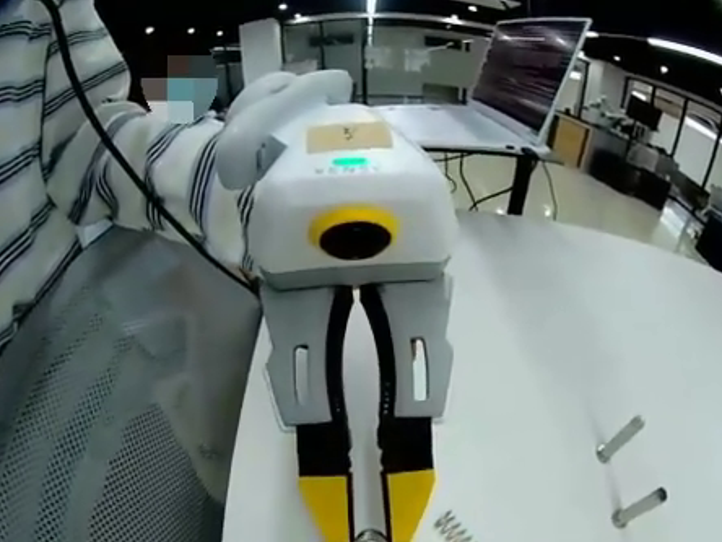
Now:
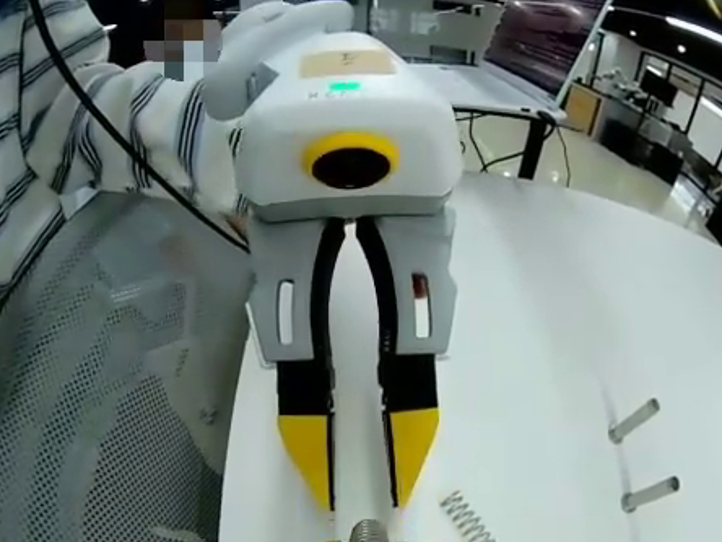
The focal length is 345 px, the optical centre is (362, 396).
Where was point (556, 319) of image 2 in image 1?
[543, 349]
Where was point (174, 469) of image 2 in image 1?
[178, 492]
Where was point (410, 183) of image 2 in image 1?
moved
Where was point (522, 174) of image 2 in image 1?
[512, 210]
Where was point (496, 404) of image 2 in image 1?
[485, 430]
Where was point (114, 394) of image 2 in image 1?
[123, 417]
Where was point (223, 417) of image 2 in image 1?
[224, 453]
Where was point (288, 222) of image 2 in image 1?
moved
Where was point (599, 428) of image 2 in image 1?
[588, 450]
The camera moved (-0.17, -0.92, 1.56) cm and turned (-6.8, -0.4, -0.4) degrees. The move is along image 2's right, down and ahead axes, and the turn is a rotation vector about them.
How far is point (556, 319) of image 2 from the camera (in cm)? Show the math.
In image 1: (543, 349)
Lens distortion: too large to triangulate
Depth: about 29.6 cm
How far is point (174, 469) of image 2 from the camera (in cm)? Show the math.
In image 1: (178, 492)
Lens distortion: too large to triangulate
Depth: about 23.1 cm
